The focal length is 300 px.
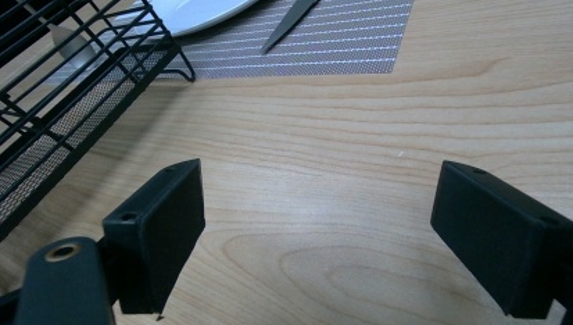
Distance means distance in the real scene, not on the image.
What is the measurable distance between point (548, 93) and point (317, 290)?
0.133 metres

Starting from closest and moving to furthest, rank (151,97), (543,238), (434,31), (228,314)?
1. (543,238)
2. (228,314)
3. (434,31)
4. (151,97)

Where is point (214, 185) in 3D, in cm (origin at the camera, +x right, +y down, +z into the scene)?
(-4.0, 1.3, 16.8)

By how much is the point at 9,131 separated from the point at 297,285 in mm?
169

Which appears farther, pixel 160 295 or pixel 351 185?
pixel 351 185

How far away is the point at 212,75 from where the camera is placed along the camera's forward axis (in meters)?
0.246

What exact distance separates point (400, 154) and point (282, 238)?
2.61 inches

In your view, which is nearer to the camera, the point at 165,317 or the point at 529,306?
the point at 529,306

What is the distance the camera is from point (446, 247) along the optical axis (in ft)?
0.358

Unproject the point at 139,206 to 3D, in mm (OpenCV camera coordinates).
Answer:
(-34, 10, 69)

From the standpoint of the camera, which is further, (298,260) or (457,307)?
(298,260)

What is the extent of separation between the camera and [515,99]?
0.137m

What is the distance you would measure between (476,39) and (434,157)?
0.088 metres

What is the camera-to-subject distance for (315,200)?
0.458ft

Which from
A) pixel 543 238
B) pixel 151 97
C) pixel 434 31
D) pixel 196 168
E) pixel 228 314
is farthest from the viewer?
pixel 151 97

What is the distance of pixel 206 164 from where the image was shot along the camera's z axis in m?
0.182

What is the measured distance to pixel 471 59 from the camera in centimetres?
16.2

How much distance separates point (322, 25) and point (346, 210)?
6.48 inches

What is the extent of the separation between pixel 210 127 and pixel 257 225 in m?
0.089

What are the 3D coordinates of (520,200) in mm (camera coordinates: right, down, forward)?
(52, 9, 67)

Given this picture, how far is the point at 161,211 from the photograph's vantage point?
0.072m

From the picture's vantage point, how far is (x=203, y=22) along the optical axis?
27.3 cm

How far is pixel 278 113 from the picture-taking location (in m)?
0.188
